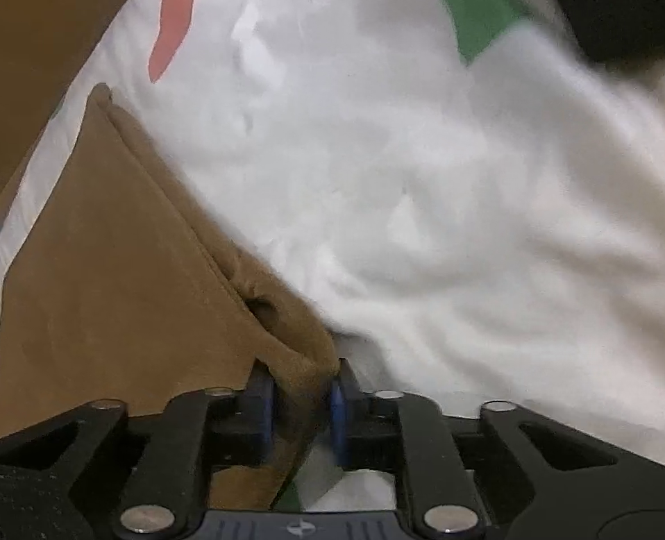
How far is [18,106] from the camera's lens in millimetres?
524

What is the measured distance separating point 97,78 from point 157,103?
0.467 ft

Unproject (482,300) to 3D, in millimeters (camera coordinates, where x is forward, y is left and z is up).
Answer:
(138, -42, -9)

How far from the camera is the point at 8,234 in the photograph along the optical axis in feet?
1.635

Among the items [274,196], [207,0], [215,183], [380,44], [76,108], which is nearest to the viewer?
[380,44]

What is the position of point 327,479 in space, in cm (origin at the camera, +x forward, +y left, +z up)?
(14.8, 0.1, -6.4)

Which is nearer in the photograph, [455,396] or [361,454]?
[361,454]

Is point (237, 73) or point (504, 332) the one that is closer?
point (504, 332)

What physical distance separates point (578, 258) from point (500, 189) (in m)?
0.031

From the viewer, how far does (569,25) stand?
102mm

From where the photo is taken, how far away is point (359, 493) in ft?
0.462

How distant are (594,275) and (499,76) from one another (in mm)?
62

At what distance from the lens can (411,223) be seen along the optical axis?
6.25 inches

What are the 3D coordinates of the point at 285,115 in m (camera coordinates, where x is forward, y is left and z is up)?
(0.213, 0.020, 0.066)

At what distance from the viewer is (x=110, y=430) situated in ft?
0.240

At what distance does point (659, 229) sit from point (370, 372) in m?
0.097

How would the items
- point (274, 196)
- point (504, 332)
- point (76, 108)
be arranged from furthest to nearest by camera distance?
point (76, 108)
point (274, 196)
point (504, 332)

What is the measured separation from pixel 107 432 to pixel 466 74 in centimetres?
13.6

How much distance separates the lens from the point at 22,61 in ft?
1.509

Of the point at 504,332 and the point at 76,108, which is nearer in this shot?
the point at 504,332

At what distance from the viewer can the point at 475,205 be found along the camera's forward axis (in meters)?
0.143

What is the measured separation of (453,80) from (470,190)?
36mm

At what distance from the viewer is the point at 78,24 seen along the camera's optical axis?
43.3 cm
